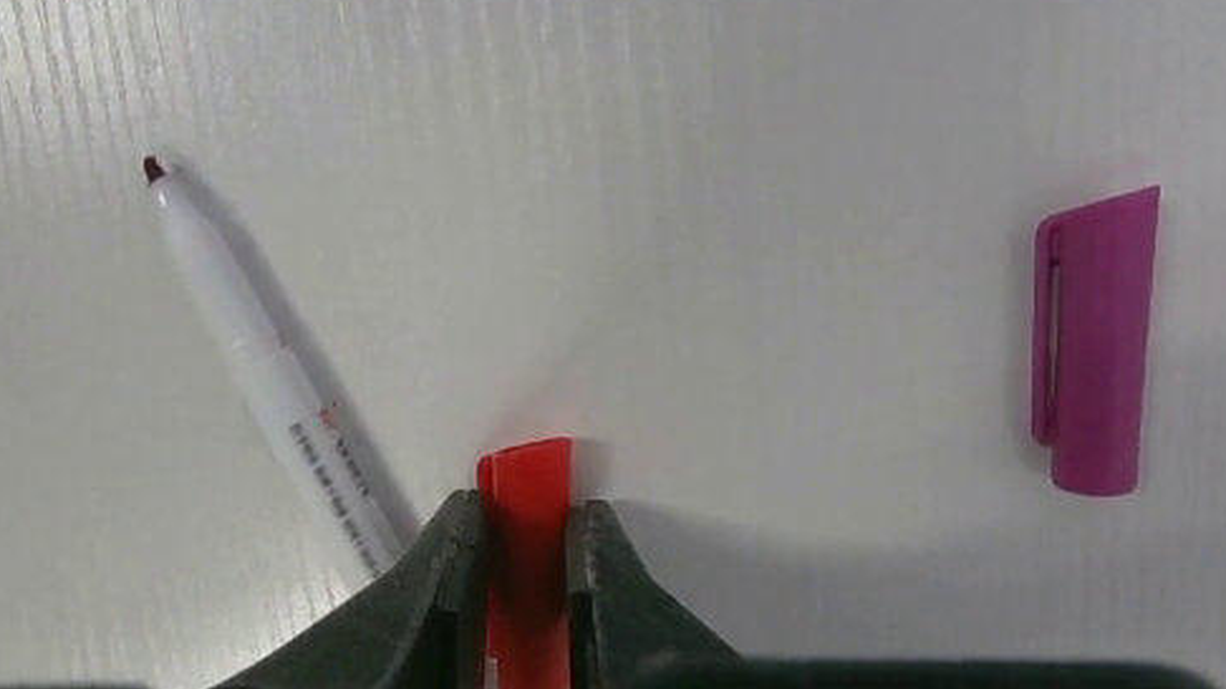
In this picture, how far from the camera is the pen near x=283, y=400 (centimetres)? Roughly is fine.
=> around 15 centimetres
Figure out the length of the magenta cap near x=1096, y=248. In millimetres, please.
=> around 40 millimetres
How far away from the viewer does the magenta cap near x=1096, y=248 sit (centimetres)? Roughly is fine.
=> around 13 centimetres
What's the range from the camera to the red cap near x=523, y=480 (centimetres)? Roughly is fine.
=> around 14 centimetres
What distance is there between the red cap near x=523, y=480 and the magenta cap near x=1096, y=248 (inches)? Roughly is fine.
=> around 3 inches
